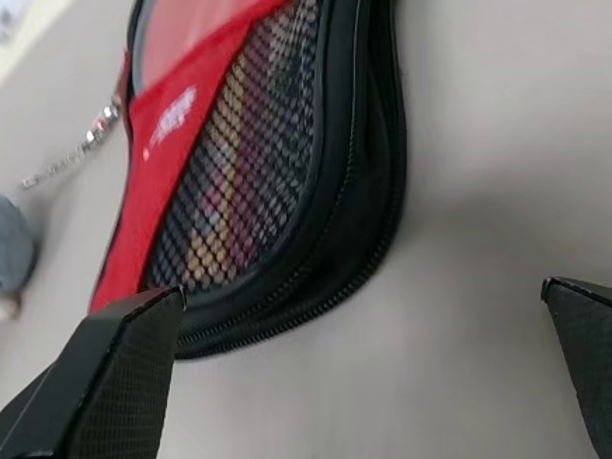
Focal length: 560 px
(1) Need the camera-distance difference: the spot at pixel (9, 285) minus the spot at pixel (340, 214).
A: 4.6 inches
B: 6.6 inches
Solution: B
(2) Could you check if the spot at pixel (27, 225) is closer to the camera than 9 inches?
A: No
B: Yes
Solution: A
(3) Along the optical axis, what's the offset from the spot at pixel (418, 313) to the spot at pixel (219, 59)?
A: 4.1 inches
B: 2.0 inches
C: 2.9 inches
Solution: C
(4) What's the distance from my viewpoint to the spot at pixel (546, 319)?
A: 4.0 inches
B: 2.5 inches
Solution: A
(5) distance from camera to the spot at pixel (444, 80)?
A: 5.8 inches
B: 10.8 inches
Solution: A
(6) How far do you reckon the spot at pixel (219, 59) is from the spot at pixel (27, 225)?
A: 3.7 inches
B: 7.3 inches
Solution: B
(7) Determine the distance from the spot at pixel (546, 319) to the spot at pixel (418, 313).
A: 2.4 inches
B: 1.6 inches
C: 3.5 inches
D: 1.1 inches
Solution: D
